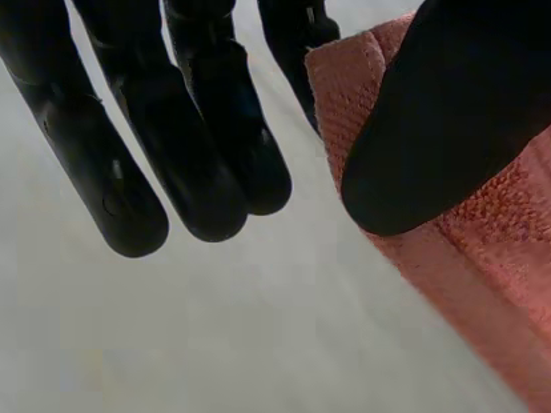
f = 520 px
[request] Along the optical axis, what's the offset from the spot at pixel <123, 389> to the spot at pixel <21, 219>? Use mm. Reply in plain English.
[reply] The spot at pixel <21, 219> is 78 millimetres farther back.
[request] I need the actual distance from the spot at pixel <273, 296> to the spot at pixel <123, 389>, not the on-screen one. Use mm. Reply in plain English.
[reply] Roughly 175 millimetres in a straight line.
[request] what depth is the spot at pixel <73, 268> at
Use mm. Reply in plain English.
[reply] Looks like 550 millimetres.
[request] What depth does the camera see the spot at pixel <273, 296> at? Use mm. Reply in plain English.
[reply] Close to 535 millimetres.
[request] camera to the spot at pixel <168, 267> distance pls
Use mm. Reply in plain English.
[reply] 549 millimetres.
